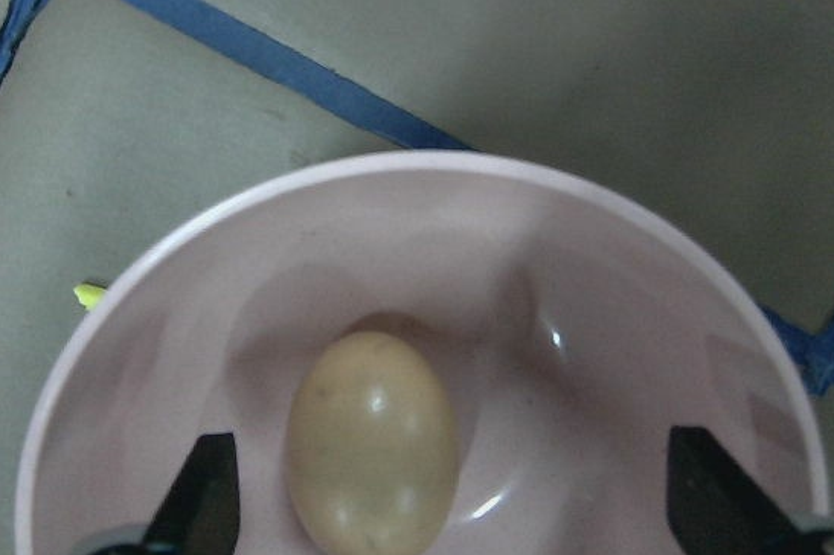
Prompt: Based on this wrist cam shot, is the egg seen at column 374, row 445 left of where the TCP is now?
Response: yes

